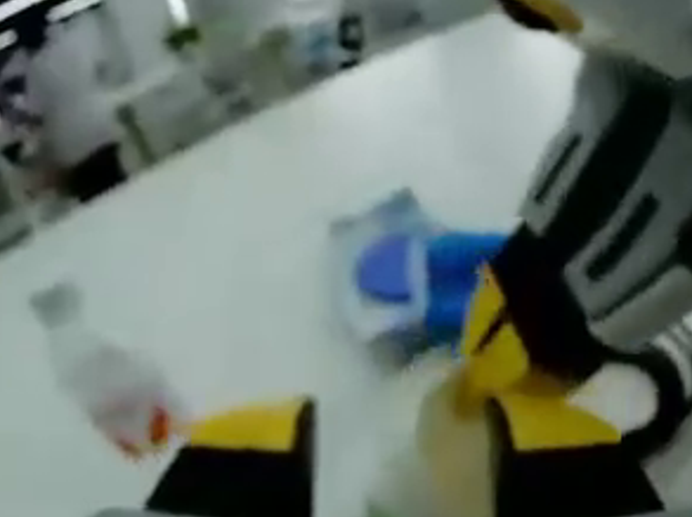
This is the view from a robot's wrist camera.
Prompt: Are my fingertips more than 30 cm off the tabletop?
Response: No.

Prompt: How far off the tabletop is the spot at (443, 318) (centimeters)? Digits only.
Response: 3.1

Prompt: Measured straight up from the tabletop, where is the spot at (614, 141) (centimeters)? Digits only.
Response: 19.3

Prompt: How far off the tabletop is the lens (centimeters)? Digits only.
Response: 25.7

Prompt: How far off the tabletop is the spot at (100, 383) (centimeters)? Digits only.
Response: 11.8

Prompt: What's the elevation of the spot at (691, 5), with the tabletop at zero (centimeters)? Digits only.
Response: 23.9

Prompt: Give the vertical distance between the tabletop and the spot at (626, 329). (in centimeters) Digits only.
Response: 16.4

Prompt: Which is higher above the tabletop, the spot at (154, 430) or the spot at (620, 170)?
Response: spot at (620, 170)

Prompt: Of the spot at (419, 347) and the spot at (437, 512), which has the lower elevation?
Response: spot at (419, 347)

